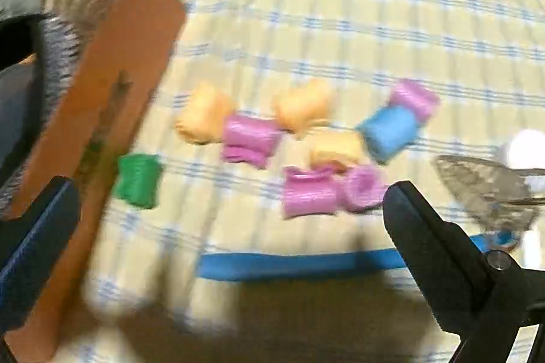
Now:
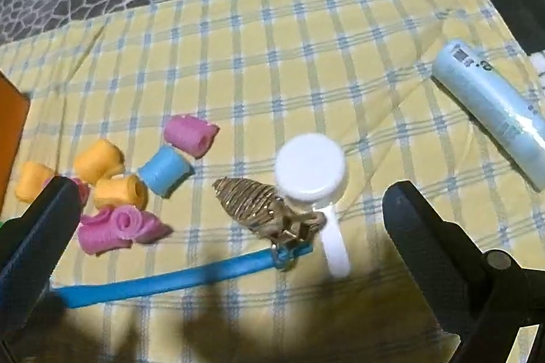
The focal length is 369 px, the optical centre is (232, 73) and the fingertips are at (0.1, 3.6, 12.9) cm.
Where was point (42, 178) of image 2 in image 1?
[221, 110]
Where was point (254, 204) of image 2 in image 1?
[480, 187]
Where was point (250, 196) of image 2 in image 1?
[476, 178]
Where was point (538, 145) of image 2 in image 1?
out of view
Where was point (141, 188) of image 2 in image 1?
[370, 149]
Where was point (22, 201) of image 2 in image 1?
[184, 133]
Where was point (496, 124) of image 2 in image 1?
out of view
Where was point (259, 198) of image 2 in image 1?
[487, 182]
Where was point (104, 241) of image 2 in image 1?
[325, 203]
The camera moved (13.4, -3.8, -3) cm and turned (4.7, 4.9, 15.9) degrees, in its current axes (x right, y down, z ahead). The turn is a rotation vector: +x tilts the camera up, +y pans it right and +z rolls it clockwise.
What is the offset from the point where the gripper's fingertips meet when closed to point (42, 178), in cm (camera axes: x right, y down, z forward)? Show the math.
In image 1: (221, 110)
Lens distortion: too large to triangulate
Estimated depth: about 25.6 cm
Right of the camera: about -15.0 cm
Down from the camera: about 8.3 cm
Offset = (right, down, depth) - fingertips = (-15.0, 8.3, 25.6) - (0.1, 3.6, 12.9) = (-15.1, 4.7, 12.7) cm
Between the fingers? no
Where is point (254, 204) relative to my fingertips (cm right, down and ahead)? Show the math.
In image 1: (480, 187)
Lens distortion: too large to triangulate
Estimated depth: about 21.4 cm
Right of the camera: about 1.3 cm
Down from the camera: about 7.9 cm
Offset = (right, down, depth) - fingertips = (1.3, 7.9, 21.4) - (0.1, 3.6, 12.9) = (1.2, 4.3, 8.5) cm
Between the fingers? no
